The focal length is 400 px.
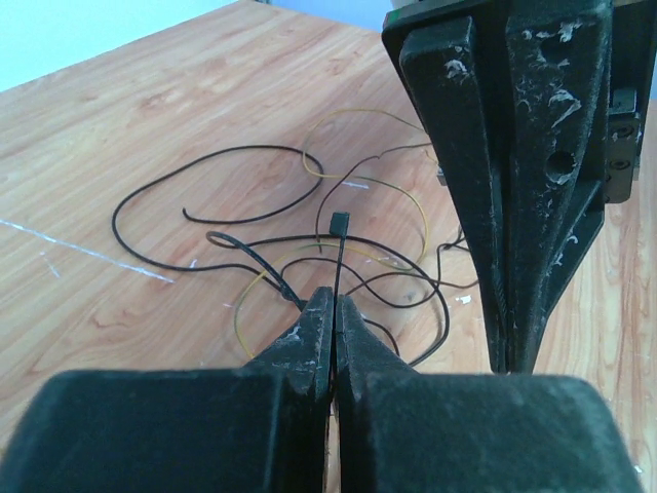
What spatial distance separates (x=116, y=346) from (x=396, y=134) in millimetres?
327

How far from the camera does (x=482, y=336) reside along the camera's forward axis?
26.1 cm

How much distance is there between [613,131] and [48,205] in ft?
1.24

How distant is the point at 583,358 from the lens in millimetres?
254

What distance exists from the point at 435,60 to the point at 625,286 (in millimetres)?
279

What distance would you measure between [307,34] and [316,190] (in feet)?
1.25

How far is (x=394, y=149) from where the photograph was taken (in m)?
0.40

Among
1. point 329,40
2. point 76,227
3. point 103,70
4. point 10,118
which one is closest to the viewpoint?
point 76,227

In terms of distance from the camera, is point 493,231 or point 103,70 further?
point 103,70

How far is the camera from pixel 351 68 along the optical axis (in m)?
0.54

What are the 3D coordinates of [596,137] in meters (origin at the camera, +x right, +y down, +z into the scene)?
(0.085, -0.037, 0.128)

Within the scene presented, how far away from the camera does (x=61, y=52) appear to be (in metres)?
0.50

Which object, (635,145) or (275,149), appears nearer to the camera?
(635,145)

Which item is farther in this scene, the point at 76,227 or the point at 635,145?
the point at 76,227

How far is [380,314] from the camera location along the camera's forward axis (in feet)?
0.88

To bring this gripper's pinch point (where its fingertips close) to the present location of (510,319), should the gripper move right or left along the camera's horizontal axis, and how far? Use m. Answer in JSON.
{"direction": "right", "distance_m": 0.061}

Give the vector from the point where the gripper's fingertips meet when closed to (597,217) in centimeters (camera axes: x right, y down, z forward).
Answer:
(10.7, -3.2, 1.1)

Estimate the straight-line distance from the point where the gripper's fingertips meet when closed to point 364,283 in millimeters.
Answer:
138

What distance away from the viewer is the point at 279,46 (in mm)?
573

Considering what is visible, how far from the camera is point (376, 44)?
23.53 inches

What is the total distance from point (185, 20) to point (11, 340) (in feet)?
1.92

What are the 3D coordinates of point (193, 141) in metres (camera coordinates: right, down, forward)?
(-0.141, -0.108, 0.397)

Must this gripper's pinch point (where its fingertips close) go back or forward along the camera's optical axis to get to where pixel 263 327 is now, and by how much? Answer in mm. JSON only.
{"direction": "forward", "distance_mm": 108}

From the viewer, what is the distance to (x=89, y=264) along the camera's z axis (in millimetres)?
283

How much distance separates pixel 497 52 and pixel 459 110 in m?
0.02

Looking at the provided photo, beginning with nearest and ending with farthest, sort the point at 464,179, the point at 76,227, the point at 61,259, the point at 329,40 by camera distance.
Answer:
the point at 464,179, the point at 61,259, the point at 76,227, the point at 329,40

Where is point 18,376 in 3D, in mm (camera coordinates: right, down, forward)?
(-180, 72, 226)
